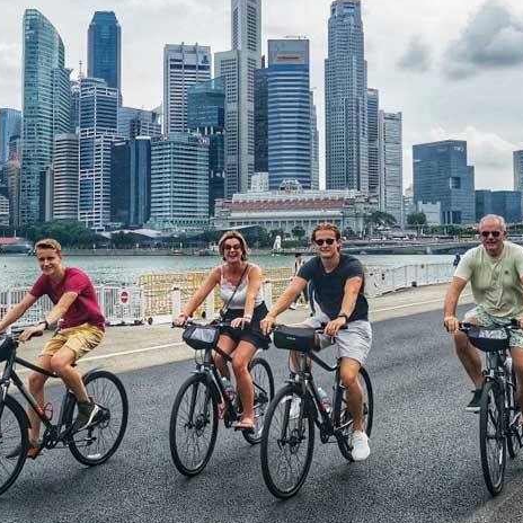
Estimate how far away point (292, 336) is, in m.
5.24
